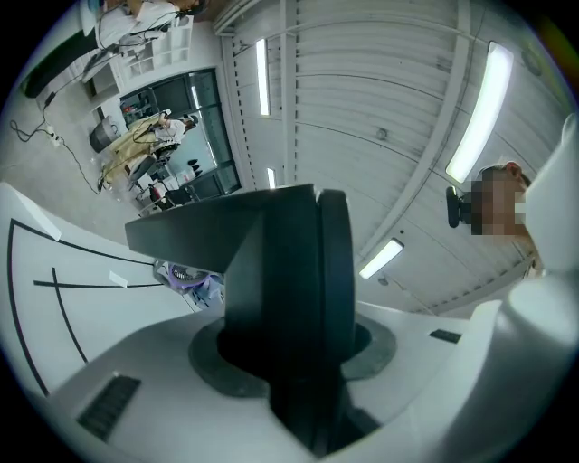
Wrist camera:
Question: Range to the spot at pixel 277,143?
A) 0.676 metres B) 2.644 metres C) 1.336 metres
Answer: B

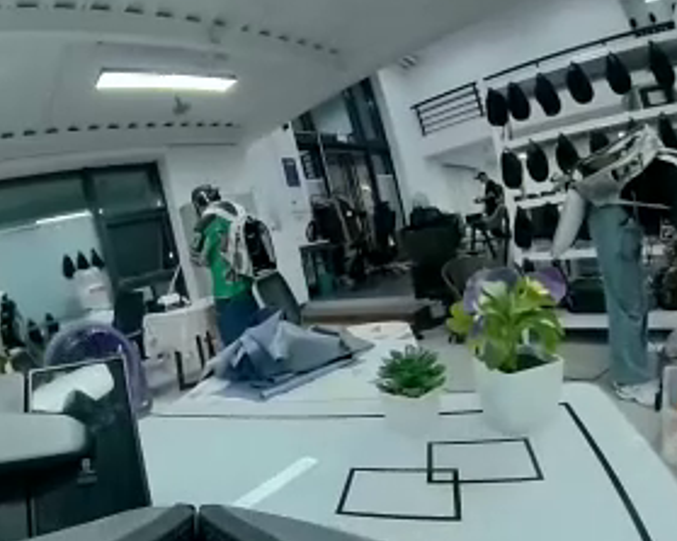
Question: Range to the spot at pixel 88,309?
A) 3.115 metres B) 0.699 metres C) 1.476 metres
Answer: A

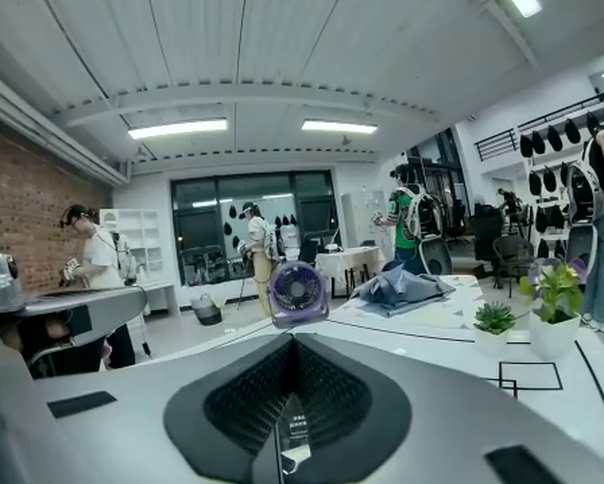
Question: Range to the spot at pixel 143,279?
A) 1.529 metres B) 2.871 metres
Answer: B

